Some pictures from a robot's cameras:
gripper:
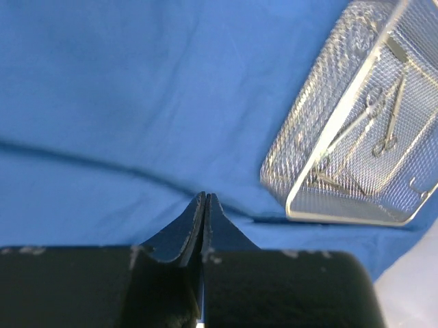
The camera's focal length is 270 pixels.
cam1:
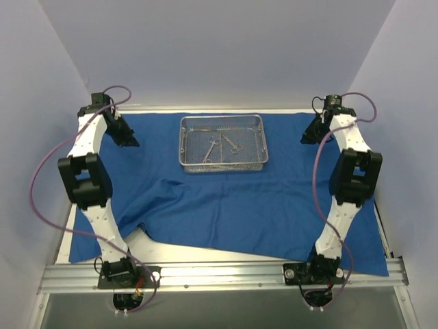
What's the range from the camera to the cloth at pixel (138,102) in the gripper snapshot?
9.3 inches
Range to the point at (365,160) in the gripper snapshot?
17.2 inches
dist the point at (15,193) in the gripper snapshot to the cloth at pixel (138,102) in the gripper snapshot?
5.2 inches
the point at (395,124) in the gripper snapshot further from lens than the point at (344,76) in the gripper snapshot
yes
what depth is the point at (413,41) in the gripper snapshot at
13.3 inches
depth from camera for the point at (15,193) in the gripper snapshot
9.0 inches
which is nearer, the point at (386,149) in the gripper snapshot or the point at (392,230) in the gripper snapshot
the point at (386,149) in the gripper snapshot
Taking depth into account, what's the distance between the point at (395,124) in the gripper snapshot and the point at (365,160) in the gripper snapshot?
2.8 inches
